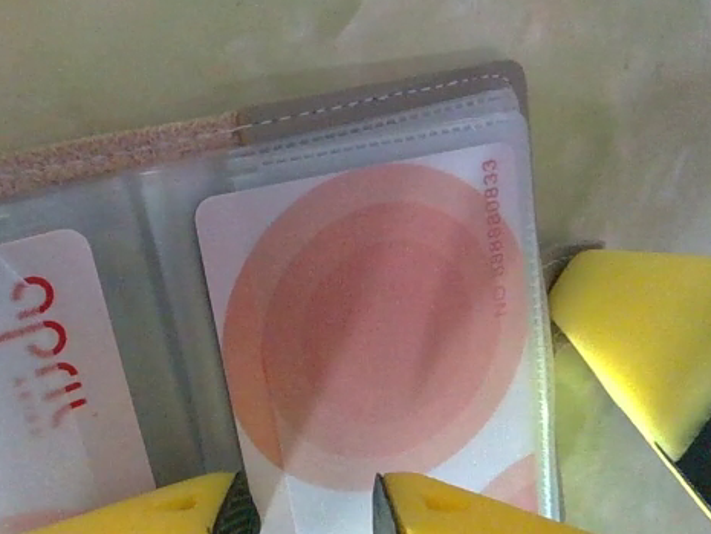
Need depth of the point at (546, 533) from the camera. 2.8 inches.
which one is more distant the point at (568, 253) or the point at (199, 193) The point at (568, 253).
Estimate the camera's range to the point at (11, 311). 2.7 inches.
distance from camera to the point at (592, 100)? 5.2 inches.
